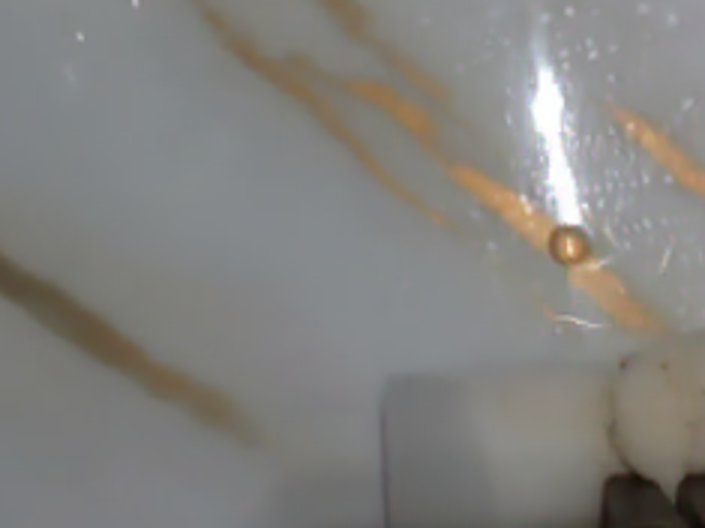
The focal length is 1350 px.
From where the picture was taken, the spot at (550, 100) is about 23.5 centimeters away.
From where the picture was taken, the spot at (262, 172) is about 23.9 centimeters away.
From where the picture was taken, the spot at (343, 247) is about 23.7 centimeters away.
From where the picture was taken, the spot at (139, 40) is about 24.3 centimeters away.
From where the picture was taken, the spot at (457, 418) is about 22.8 centimeters away.
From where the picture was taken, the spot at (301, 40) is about 24.0 centimeters away.
